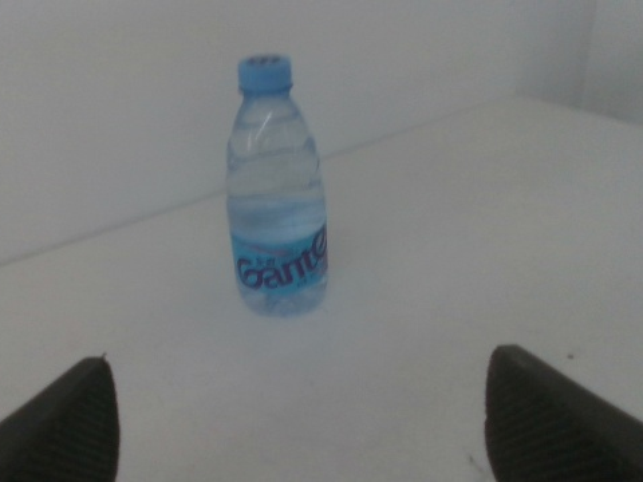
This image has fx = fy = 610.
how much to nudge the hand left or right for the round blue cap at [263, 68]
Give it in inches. About 0.5 inches to the left.
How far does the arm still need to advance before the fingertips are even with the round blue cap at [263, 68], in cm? 24.6 centimetres along the approach axis.
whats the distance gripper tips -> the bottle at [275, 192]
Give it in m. The gap is 0.250 metres.
